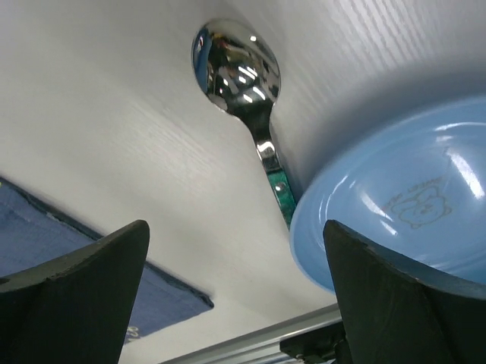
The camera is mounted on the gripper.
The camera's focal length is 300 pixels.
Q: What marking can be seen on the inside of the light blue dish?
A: It has a raised outline of a cartoon-like animal figure.
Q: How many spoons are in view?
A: One spoon
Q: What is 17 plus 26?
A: 43
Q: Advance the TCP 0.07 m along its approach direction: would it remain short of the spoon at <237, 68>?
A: No
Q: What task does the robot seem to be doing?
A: Tabletop handling of tableware
